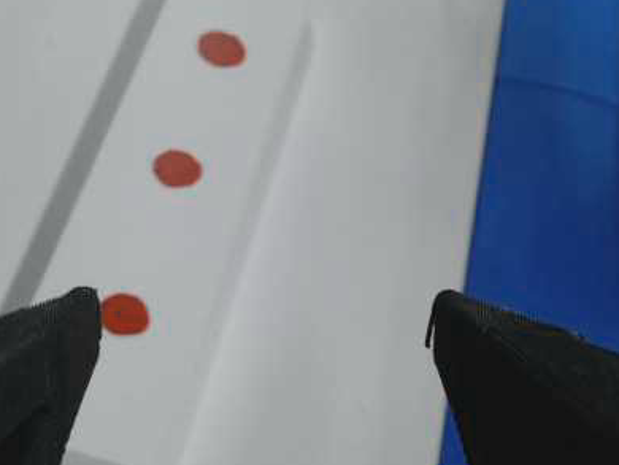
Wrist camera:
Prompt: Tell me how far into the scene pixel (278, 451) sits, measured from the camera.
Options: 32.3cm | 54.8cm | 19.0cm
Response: 32.3cm

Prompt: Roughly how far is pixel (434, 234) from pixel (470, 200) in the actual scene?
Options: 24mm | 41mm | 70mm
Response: 24mm

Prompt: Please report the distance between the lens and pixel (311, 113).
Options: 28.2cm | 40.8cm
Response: 40.8cm

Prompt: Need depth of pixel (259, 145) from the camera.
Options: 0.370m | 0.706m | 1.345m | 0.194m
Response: 0.370m

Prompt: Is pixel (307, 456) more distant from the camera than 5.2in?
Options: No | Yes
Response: Yes

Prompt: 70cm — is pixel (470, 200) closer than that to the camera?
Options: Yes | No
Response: Yes

